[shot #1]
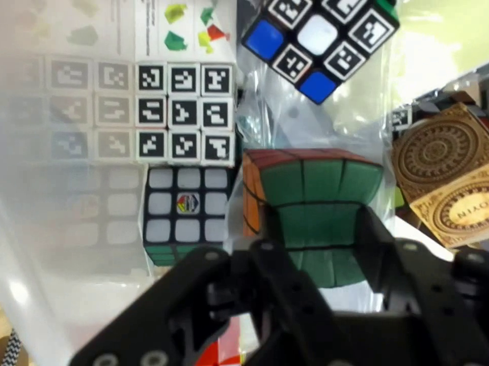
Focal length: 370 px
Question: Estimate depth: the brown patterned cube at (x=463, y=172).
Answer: 21.9 cm

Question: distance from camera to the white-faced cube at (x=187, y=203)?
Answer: 23.2 cm

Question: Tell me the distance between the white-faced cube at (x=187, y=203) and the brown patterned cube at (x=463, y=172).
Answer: 16.7 cm

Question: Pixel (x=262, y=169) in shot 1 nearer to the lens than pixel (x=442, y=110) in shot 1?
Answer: yes

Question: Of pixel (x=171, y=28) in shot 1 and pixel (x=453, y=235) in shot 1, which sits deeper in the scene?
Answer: pixel (x=453, y=235) in shot 1

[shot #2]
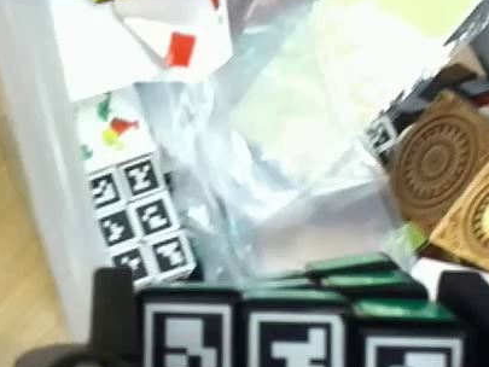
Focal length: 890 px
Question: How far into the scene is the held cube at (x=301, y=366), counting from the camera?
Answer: 14.2 cm

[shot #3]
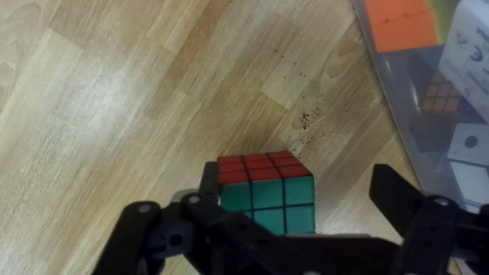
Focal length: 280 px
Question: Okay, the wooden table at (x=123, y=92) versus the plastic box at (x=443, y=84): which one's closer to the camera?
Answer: the plastic box

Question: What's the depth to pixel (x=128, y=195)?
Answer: 20.9 cm

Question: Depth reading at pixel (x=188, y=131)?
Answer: 20.2 cm

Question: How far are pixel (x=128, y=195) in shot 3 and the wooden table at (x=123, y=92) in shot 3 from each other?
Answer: 7.6 cm

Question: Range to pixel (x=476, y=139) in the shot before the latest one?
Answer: 43.3 cm

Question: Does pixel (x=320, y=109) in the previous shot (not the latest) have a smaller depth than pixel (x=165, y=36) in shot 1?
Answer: no

